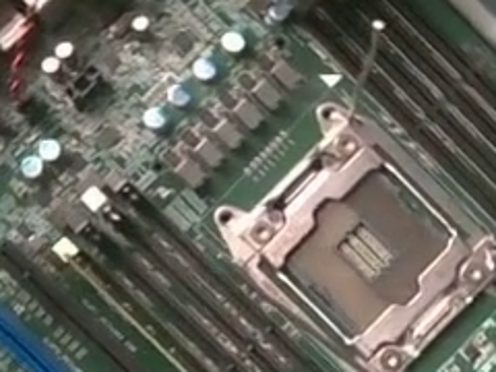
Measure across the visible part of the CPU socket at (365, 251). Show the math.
True size ≈ 8.4 cm
Edges: (287, 176), (445, 328)
Size in the image = √((445 − 287)² + (328 − 176)²) = 219 px
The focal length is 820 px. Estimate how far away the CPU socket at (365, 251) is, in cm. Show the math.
Depth = focal length × true size ÷ size in the image = 820 × 8.4 ÷ 219 = 31.5 cm
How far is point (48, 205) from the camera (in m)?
0.31
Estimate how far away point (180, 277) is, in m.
0.31
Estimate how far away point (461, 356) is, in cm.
32.0
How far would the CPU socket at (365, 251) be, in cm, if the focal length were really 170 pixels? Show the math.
Depth = focal length × true size ÷ size in the image = 170 × 8.4 ÷ 219 = 6.5 cm
